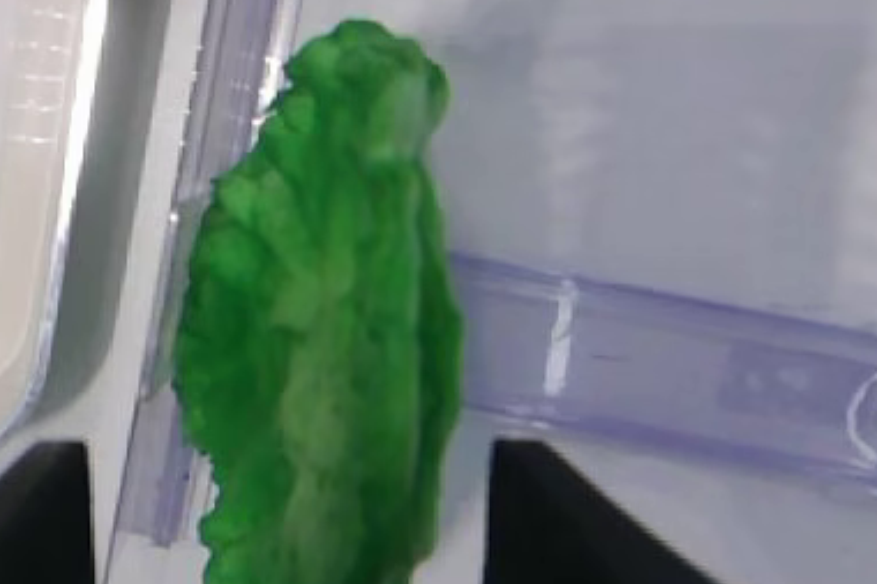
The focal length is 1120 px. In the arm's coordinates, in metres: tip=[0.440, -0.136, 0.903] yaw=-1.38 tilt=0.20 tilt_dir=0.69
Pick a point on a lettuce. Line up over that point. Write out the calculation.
Lettuce: at (328, 460)
Spot straight below the gripper: (307, 423)
Gap right in the picture ≈ 0.003 m
Gap up in the picture ≈ -0.004 m
Picture right, in the arm's axes = (cos(yaw), sin(yaw)) = (cos(-1.38), sin(-1.38)) = (0.190, -0.982)
Picture up, in the arm's axes = (-sin(yaw), cos(yaw)) = (0.982, 0.190)
Move = gap right · picture right + gap up · picture up = 0.003 · (0.190, -0.982) + (-0.004) · (0.982, 0.190) = (-0.003, -0.004) m
New position = tip + move = (0.440, -0.136) + (-0.003, -0.004) = (0.437, -0.140) m
Length of the move = √((-0.003)² + (-0.004)²) = 0.005 m
Lined up before moving (within 0.02 m)? 0.005 < 0.02, so yes
